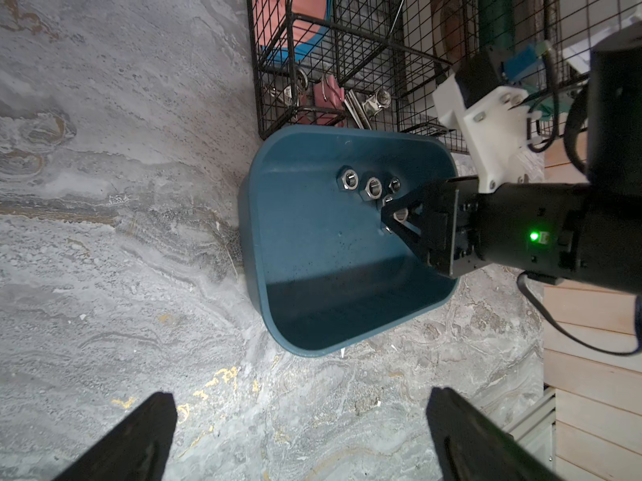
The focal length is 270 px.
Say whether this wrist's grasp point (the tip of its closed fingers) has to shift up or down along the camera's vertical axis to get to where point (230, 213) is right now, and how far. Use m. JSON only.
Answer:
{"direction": "up", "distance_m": 0.074}

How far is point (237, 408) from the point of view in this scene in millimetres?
232

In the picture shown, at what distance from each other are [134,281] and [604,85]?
27.3 cm

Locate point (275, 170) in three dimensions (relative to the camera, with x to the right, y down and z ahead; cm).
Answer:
(-4.2, -5.9, 24.6)

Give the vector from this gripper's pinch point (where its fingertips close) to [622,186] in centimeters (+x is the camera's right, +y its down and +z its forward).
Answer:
(13.7, -7.4, 3.3)

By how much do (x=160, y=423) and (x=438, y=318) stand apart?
0.384 meters

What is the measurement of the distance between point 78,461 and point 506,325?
601 mm

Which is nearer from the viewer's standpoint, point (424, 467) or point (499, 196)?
point (499, 196)

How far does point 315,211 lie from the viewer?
0.896 feet

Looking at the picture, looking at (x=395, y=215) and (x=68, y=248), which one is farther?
(x=395, y=215)

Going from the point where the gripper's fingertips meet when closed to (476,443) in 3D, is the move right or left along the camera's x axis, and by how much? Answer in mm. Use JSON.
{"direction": "right", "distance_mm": 47}

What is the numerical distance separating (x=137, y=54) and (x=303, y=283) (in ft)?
0.716

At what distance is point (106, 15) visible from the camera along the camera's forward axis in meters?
0.181

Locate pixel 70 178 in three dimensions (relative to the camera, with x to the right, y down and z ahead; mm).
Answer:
(-168, -39, 169)

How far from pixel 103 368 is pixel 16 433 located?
54 mm

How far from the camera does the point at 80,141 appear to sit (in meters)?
0.172

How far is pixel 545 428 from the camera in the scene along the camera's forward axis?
1.994 ft

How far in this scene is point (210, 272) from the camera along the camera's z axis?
220 mm

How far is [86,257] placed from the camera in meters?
0.174

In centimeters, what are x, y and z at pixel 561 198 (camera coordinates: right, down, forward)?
(14.0, -2.3, 16.8)

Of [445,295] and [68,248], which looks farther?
[445,295]

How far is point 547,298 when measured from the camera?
2.093ft

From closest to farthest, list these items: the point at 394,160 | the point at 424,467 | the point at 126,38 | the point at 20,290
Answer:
the point at 20,290 → the point at 126,38 → the point at 394,160 → the point at 424,467

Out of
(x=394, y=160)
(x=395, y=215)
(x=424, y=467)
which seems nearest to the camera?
(x=395, y=215)

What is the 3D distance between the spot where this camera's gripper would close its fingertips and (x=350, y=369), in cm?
22.9

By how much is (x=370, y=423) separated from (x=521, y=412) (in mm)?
411

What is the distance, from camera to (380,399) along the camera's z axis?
33.1cm
